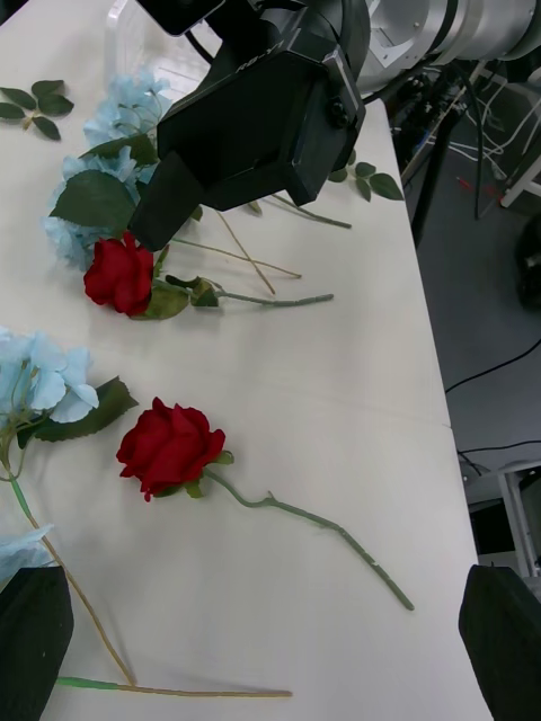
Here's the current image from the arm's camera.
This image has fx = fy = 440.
How far away from the viewer does the surface at column 373, row 631 sit? Give it in mm. Roughly is fine. The surface at column 373, row 631 sits about 380 millimeters away.
How far away from the viewer does the surface at column 186, row 134 sit? Give it in mm. Roughly is fine. The surface at column 186, row 134 sits about 245 millimeters away.
How far away from the viewer does the surface at column 442, row 206 sit? Give it in mm. Roughly is fine. The surface at column 442, row 206 sits about 2389 millimeters away.
How far away from the viewer does the surface at column 192, row 489 sit? Give it in mm. Roughly is fine. The surface at column 192, row 489 sits about 371 millimeters away.
How far away from the viewer does the surface at column 176, row 508 sit? Give it in mm. Roughly is fine. The surface at column 176, row 508 sits about 385 millimeters away.
How far away from the viewer does the surface at column 486, row 193 sit? Give it in mm. Roughly is fine. The surface at column 486, row 193 sits about 2627 millimeters away.
How far off is the surface at column 398, row 156 from whoever took this picture? Give it in mm. Roughly is fine. Close to 1044 millimeters.
